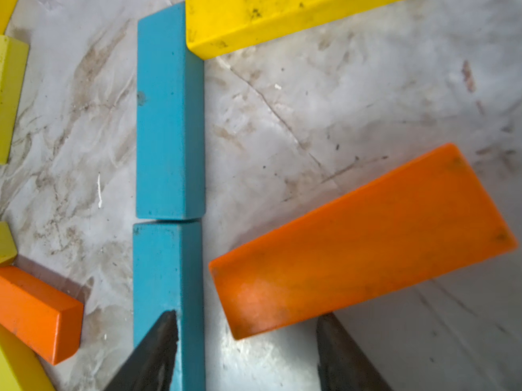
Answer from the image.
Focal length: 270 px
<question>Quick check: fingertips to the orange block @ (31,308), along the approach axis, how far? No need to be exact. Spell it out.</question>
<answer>Forty-six millimetres</answer>
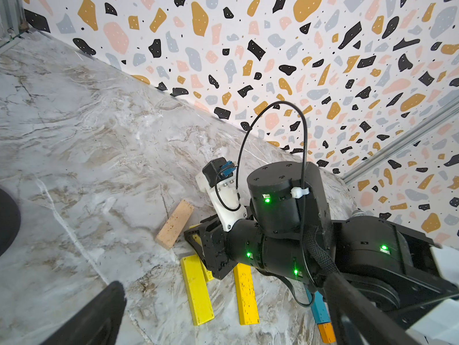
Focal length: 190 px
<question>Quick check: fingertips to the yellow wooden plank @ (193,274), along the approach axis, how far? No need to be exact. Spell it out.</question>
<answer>One hundred forty-two millimetres</answer>
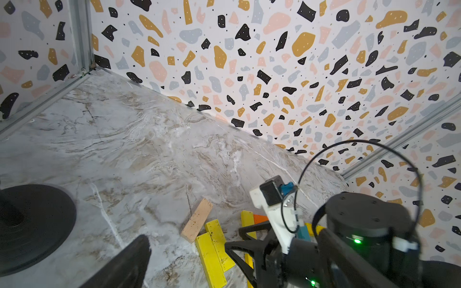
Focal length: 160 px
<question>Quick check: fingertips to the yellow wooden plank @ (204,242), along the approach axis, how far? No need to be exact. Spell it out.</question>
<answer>One hundred forty-four millimetres</answer>
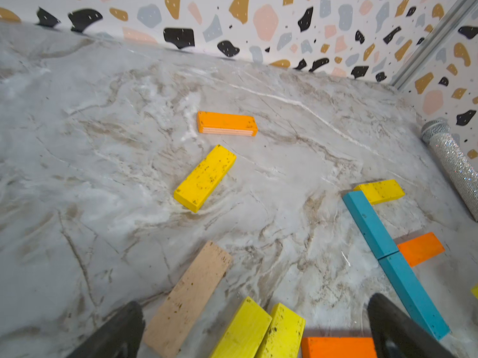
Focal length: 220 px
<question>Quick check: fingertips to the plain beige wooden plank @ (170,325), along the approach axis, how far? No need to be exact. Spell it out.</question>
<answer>Forty-two millimetres</answer>
